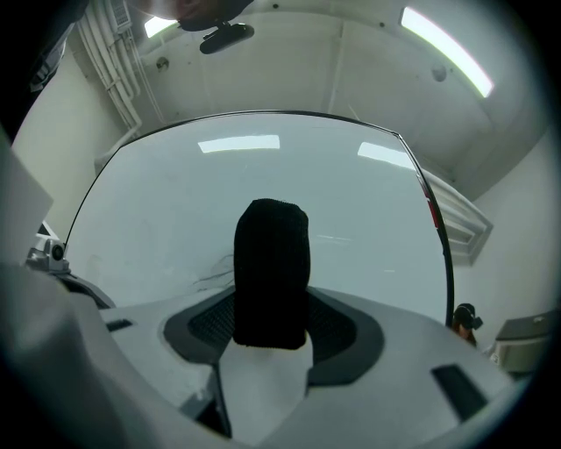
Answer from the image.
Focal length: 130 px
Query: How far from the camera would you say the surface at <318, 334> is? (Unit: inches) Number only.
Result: 2.7
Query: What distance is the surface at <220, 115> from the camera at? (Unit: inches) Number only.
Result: 12.7
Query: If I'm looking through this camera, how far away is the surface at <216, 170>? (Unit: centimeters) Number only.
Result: 21.0
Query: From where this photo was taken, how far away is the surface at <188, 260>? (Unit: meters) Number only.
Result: 0.145
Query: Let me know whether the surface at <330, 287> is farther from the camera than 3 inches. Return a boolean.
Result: True
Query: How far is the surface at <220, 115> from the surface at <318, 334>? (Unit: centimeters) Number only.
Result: 51.9
